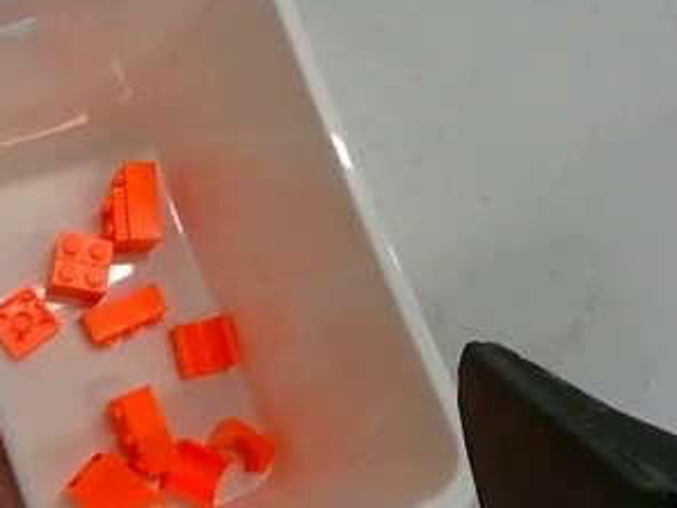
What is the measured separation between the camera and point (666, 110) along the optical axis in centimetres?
37.4

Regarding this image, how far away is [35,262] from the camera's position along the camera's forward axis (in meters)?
0.256

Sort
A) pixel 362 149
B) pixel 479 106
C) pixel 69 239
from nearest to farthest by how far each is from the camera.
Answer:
pixel 69 239
pixel 362 149
pixel 479 106

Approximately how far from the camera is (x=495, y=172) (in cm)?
33.4

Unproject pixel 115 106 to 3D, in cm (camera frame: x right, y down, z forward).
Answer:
(-6.5, -4.3, 25.6)

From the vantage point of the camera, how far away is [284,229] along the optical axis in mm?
229

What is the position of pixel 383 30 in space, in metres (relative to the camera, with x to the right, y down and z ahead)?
(0.016, -0.081, 0.329)

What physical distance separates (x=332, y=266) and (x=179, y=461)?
0.082 metres

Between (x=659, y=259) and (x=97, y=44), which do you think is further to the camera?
(x=659, y=259)

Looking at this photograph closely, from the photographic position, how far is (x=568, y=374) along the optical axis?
32.5 cm

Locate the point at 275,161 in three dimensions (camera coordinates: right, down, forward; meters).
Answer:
(-0.016, -0.023, 0.222)

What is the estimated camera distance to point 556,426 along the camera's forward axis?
0.370 ft

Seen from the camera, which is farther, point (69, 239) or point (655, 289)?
point (655, 289)

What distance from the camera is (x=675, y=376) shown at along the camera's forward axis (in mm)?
343

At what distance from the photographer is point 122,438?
25.1 centimetres

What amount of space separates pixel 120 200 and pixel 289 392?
7.4 centimetres

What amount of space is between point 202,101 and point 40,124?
4.8 centimetres

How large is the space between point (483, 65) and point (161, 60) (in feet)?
0.485

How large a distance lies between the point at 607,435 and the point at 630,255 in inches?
10.13

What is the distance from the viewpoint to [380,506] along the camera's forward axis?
0.653 feet

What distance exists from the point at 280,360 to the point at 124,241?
0.186ft

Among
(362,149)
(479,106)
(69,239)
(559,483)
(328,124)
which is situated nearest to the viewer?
(559,483)

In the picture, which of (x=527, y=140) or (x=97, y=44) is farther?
(x=527, y=140)
